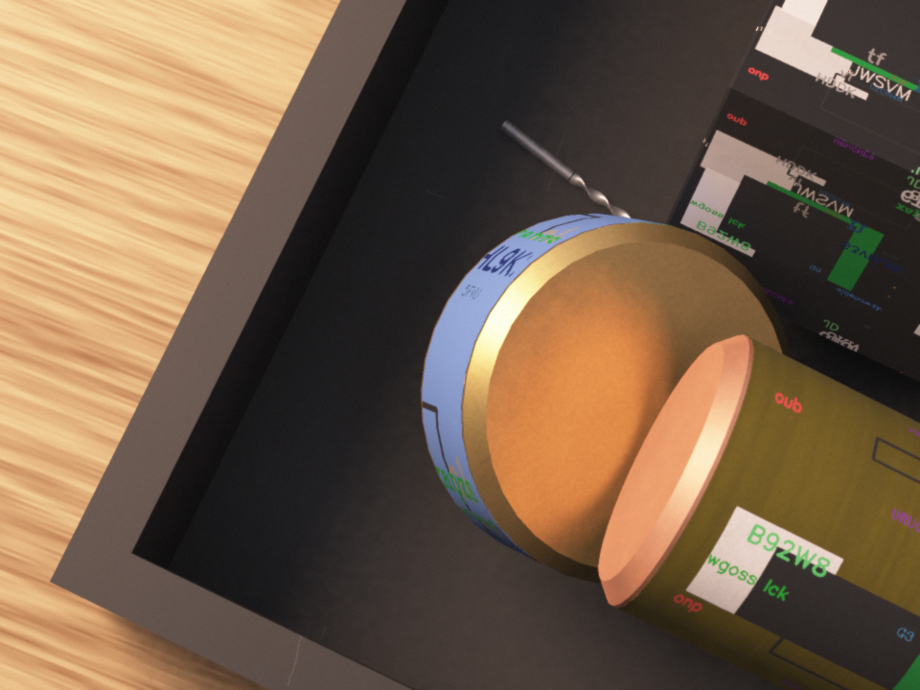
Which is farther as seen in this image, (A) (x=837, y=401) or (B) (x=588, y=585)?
(B) (x=588, y=585)

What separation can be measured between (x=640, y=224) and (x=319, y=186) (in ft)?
0.25

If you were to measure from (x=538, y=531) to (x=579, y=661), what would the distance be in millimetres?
76

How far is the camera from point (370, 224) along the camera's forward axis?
0.67 m

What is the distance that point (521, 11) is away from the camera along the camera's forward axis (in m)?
0.68

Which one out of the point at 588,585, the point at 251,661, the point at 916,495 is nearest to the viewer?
the point at 916,495

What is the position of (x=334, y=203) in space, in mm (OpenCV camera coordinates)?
(-31, -35, 647)

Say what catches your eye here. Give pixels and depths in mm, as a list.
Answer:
- can [572, 371]: 588 mm

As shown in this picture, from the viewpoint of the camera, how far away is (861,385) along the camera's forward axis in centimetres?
66.4

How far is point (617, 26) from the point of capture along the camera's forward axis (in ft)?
2.22

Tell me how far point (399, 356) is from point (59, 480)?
0.09 meters

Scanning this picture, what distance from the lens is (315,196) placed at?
2.000 feet

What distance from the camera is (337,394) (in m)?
0.67

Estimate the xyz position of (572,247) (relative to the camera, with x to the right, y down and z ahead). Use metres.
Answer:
(0.026, -0.022, 0.587)

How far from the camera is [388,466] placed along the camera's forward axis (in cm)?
66.2

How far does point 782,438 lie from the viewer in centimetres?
53.8

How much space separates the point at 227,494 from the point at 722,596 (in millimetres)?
167

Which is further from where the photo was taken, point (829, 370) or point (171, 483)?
point (829, 370)
